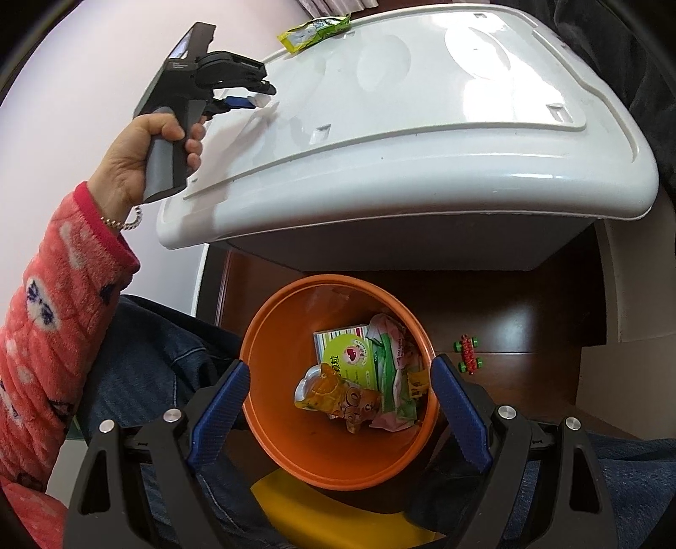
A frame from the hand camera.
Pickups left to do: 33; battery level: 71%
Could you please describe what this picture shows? A person in a fuzzy patterned sleeve and jeans holds a dark gripper over a large white container, with an orange bucket of colourful packets below.
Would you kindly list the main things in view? Orange bucket, colourful packets, white lidded container, hand-held gripper
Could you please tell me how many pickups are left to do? There are 33 pickups left to do.
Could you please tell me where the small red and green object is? It is on the dark brown floor, to the right of the orange bucket.
For the log: distance between the point at 262,99 and the orange bin at 275,380? I need it in mm. Return JSON. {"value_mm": 388}
